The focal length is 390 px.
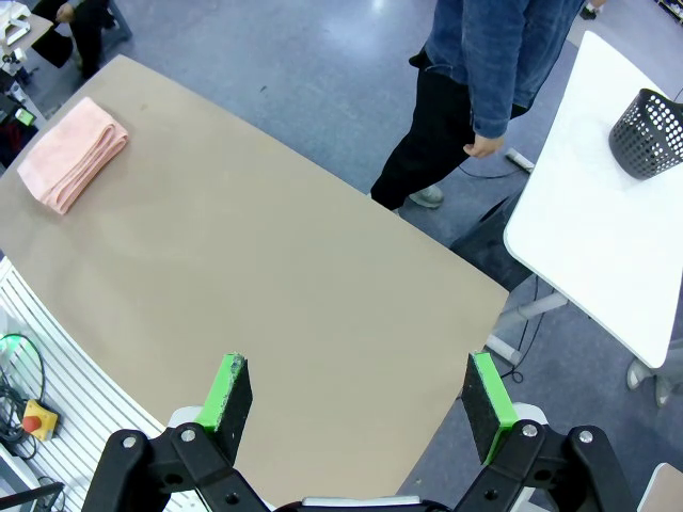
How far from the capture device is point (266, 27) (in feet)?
6.843

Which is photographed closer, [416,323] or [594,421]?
[416,323]

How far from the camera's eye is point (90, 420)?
27.98 inches

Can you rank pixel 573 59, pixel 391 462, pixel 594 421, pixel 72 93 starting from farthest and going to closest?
pixel 573 59 > pixel 72 93 > pixel 594 421 > pixel 391 462

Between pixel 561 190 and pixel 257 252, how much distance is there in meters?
0.754

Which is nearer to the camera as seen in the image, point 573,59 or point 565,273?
point 565,273

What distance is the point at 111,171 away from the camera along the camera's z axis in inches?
29.46

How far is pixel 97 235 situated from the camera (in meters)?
0.702

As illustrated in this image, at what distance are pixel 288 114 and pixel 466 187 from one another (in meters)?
0.990

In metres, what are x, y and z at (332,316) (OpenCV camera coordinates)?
(-0.020, 0.098, 0.706)

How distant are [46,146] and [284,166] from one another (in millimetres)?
593

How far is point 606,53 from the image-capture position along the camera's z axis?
1.124m

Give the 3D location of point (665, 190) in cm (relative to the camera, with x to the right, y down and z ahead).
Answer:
(106.0, -24.0, 93.4)

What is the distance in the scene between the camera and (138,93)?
2.685 feet

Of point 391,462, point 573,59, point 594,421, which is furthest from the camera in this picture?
point 573,59

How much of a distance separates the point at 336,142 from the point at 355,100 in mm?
307

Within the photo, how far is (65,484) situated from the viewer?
0.651 meters

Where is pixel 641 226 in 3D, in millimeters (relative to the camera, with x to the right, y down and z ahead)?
(862, -106, 874)

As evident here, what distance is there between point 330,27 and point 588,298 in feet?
7.150

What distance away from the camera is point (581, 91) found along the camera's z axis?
1.013 m

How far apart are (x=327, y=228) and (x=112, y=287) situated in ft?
1.481

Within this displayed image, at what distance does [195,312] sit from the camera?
68.1cm

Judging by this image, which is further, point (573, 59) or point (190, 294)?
point (573, 59)
